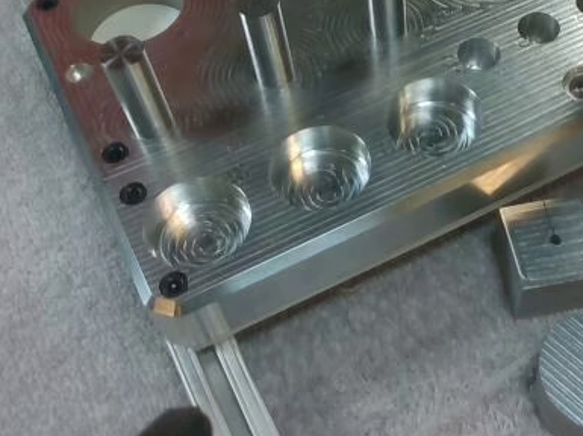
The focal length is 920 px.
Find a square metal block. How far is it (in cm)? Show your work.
Position in the image: (558, 268)
Opposite edges: (544, 200), (564, 308)
Size in the image = √((564 − 544)² + (308 − 200)²) = 110 px
Real size ≈ 4.6 cm
Depth = focal length × real size / size in the image = 920 × 4.6 / 110 = 38.5 cm
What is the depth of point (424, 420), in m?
0.37
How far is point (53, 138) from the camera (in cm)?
44.9
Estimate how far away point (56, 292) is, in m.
0.40
